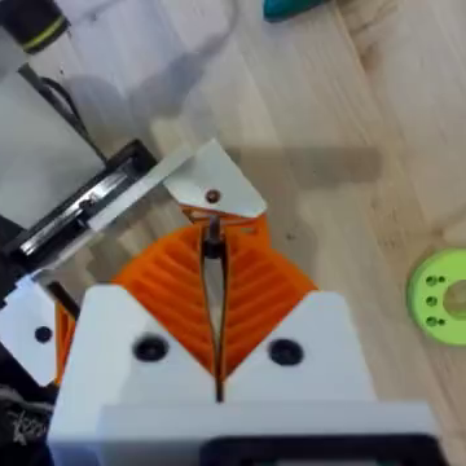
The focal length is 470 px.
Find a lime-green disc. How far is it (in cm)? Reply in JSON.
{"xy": [460, 321], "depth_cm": 42.4}
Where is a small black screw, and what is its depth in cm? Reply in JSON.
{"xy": [284, 348], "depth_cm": 14.1}
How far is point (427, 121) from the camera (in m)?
0.42
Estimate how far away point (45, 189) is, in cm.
23.1
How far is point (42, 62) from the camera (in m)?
0.44
